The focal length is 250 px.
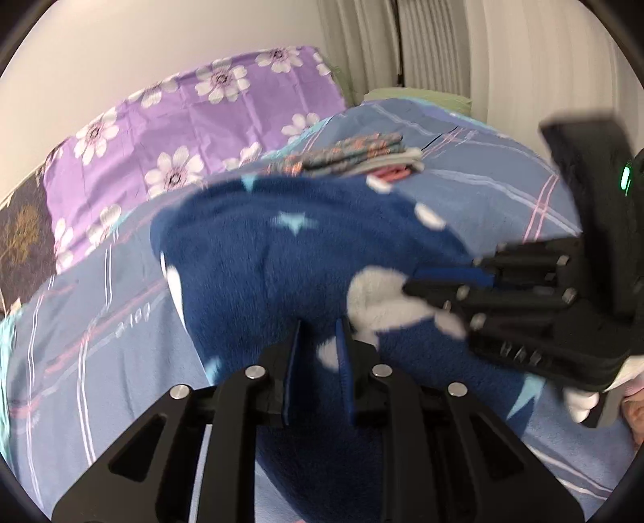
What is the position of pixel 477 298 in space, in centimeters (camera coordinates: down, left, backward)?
(1.8, -7.7, -10.3)

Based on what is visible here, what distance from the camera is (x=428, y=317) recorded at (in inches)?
4.65

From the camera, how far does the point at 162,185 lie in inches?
29.12

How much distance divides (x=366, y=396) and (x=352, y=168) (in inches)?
13.27

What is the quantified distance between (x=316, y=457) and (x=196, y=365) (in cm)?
14.6

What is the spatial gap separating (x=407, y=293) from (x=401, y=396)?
9.2 cm

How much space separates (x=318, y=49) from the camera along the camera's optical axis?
37.67 inches

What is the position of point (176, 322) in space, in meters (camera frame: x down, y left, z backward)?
(0.062, 0.149, -0.221)

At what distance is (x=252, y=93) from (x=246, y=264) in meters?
1.05

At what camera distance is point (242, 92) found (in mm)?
833

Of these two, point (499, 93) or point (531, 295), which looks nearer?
point (531, 295)

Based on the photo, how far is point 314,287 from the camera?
0.13 meters

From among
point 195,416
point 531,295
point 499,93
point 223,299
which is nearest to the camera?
point 195,416

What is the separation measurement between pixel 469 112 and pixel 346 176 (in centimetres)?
81.3

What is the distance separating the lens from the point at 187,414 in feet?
0.18

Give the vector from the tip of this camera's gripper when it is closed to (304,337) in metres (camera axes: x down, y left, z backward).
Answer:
(0.000, 0.007, 0.019)

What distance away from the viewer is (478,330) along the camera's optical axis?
89 millimetres

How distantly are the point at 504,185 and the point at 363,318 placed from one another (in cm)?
33.4

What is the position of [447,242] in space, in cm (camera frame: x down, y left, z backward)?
(-1.5, -9.3, -16.4)

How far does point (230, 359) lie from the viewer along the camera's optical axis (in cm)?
11.0

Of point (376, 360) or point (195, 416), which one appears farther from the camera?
point (376, 360)

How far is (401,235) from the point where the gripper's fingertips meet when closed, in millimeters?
85

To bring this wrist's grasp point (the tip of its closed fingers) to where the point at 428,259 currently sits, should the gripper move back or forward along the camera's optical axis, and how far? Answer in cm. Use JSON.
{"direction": "forward", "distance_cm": 2.8}

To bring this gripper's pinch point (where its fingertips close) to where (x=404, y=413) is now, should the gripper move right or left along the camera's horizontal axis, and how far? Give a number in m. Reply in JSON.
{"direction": "right", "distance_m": 0.023}

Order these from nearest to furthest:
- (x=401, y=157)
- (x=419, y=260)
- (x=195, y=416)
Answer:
(x=195, y=416) → (x=419, y=260) → (x=401, y=157)

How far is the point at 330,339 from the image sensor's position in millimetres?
113
